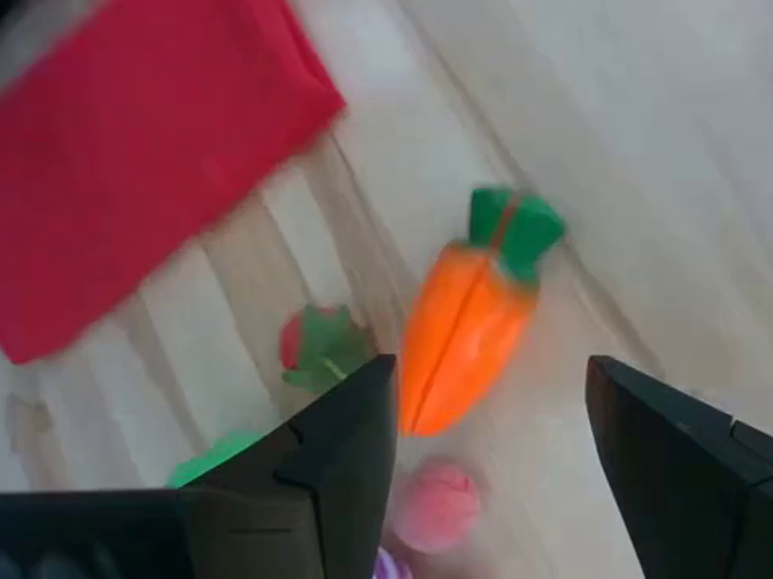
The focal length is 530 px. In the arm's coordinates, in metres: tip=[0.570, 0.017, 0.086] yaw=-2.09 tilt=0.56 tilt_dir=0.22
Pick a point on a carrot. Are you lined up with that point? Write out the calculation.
Carrot: at (462, 335)
Going straight down, the gripper lands at: (578, 352)
Error right in the picture ≈ -0.027 m
Error up in the picture ≈ 0.007 m
Picture right, in the arm's axes = (cos(yaw), sin(yaw)) = (cos(-2.09), sin(-2.09)) = (-0.496, -0.868)
Picture up, in the arm's axes = (-sin(yaw), cos(yaw)) = (0.868, -0.496)
Move = error right × picture right + error up × picture up = -0.027 × (-0.496, -0.868) + 0.007 × (0.868, -0.496) = (0.019, 0.020) m
Goal = tip + move = (0.570, 0.017) + (0.019, 0.020) = (0.589, 0.037) m
Length of the move = √(0.019² + 0.020²) = 0.028 m
Lined up (within 0.02 m)? 0.028 ≥ 0.02, so no
